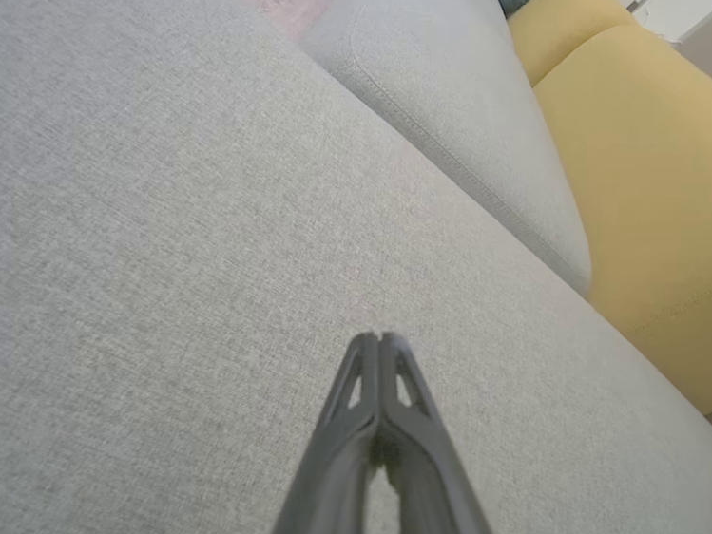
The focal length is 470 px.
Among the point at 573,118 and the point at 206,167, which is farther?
the point at 573,118

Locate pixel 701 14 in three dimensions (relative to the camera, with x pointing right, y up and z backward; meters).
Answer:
(1.187, 0.873, -1.573)

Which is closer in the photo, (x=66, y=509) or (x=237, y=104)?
(x=66, y=509)

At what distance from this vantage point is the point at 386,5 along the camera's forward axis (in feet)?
2.473

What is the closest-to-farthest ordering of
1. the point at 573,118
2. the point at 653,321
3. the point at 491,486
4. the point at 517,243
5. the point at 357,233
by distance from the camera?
the point at 491,486
the point at 357,233
the point at 517,243
the point at 653,321
the point at 573,118

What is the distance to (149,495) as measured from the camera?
137 mm

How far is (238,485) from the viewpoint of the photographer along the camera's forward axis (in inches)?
6.01

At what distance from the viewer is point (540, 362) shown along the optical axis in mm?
321

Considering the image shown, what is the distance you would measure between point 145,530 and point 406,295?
17.2 cm

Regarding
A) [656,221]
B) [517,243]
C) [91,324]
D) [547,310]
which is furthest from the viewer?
[656,221]

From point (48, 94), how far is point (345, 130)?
0.192 metres

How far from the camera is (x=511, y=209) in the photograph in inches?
25.49

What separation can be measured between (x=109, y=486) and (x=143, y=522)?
0.014 m

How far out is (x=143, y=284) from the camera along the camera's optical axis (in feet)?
0.562

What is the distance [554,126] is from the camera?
1.255 meters

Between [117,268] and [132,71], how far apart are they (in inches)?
4.63

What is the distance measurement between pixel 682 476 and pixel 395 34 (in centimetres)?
62.8

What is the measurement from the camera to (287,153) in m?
0.274

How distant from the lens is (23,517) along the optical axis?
0.386 ft

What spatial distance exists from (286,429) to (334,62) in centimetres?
51.8

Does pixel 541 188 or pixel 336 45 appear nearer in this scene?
pixel 336 45

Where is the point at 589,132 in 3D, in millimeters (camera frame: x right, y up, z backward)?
(557, 321, -1105)

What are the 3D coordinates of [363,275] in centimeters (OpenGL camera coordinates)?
(0.4, -0.5, -25.0)
